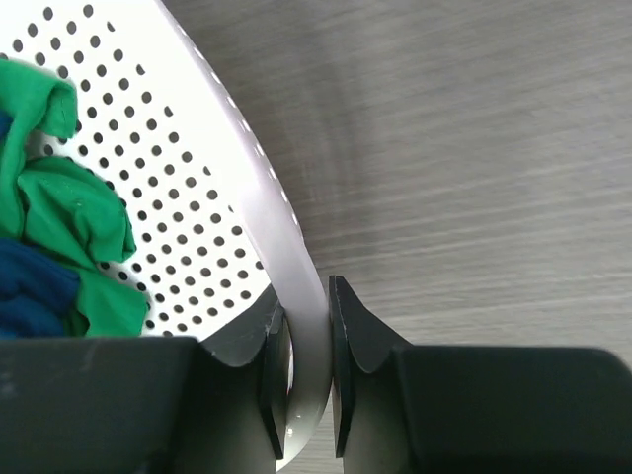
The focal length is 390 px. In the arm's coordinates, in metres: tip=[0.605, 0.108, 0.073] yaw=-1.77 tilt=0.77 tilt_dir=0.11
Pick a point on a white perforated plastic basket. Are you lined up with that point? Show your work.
White perforated plastic basket: at (282, 233)
Going straight down, the gripper lands at: (339, 258)
Error right in the picture ≈ 0.006 m (measured in the arm's xy plane; from this camera angle, the point appears left of the landing spot)
Error up in the picture ≈ 0.026 m
Picture right, in the arm's axes = (cos(yaw), sin(yaw)) = (cos(-1.77), sin(-1.77)) = (-0.198, -0.980)
Picture up, in the arm's axes = (-sin(yaw), cos(yaw)) = (0.980, -0.198)
Move = error right × picture right + error up × picture up = 0.006 × (-0.198, -0.980) + 0.026 × (0.980, -0.198) = (0.024, -0.011) m
Target = tip + move = (0.605, 0.108) + (0.024, -0.011) = (0.629, 0.097) m
Length of the move = √(0.024² + (-0.011)²) = 0.026 m
Lined up (within 0.02 m)? 0.026 ≥ 0.02, so no
